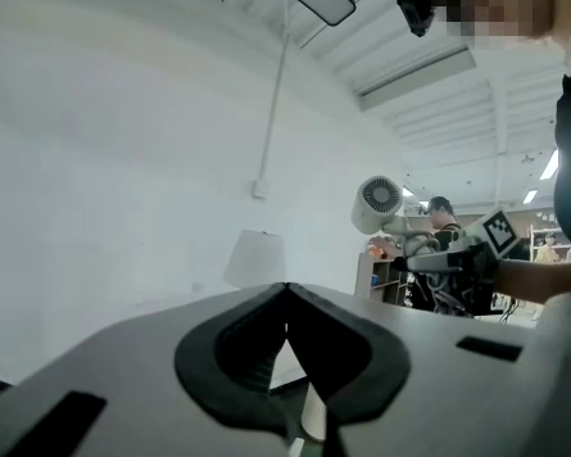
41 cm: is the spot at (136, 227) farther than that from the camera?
Yes
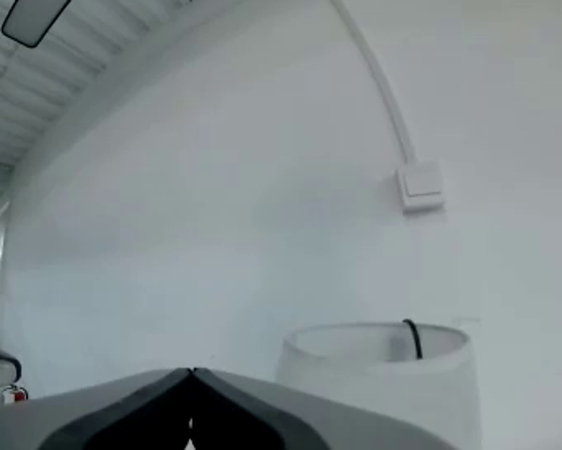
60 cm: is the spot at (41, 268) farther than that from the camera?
Yes
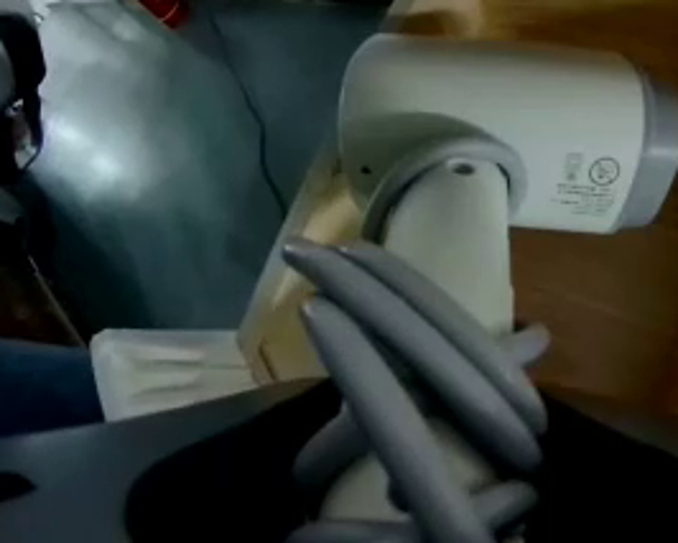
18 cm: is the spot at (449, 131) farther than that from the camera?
No
